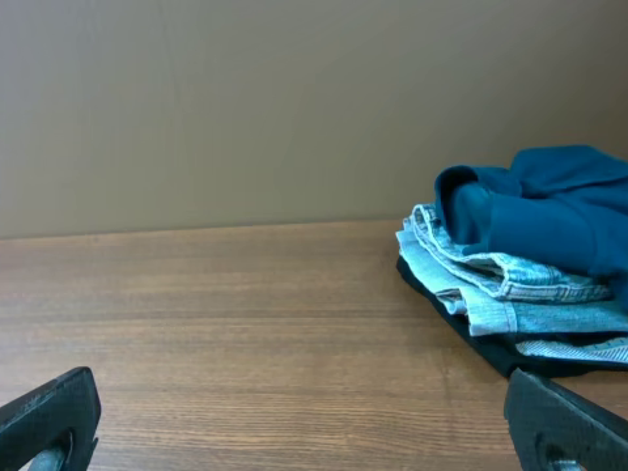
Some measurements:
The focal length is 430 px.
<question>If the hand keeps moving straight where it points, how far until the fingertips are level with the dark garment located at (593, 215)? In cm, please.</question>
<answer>Close to 23.2 centimetres.</answer>
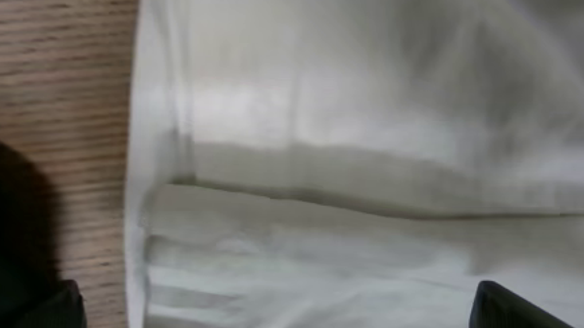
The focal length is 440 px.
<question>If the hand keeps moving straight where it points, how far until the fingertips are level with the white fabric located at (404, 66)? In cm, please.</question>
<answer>Close to 3.6 centimetres.</answer>
